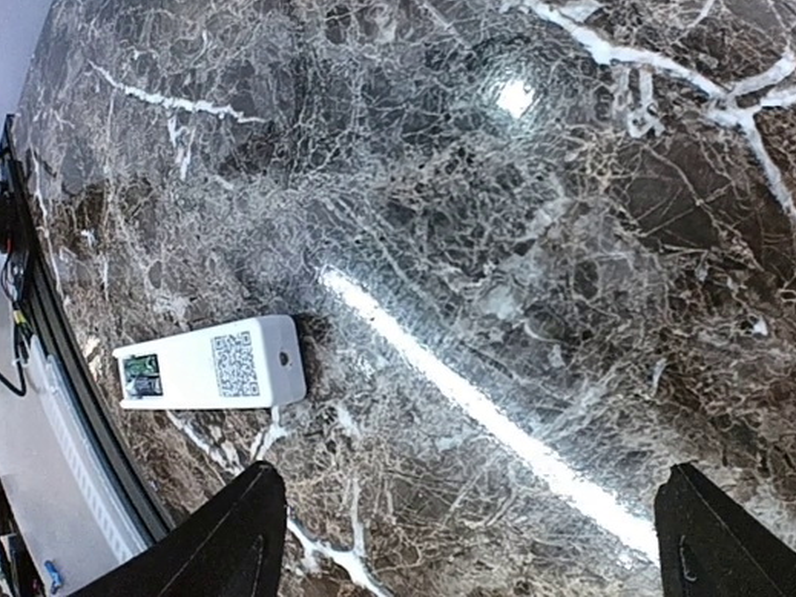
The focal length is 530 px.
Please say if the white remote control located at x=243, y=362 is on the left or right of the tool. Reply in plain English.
Left!
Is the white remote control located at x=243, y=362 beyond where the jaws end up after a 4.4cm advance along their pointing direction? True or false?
True.
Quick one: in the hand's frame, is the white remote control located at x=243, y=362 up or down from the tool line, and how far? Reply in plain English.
Move 4.0cm down.
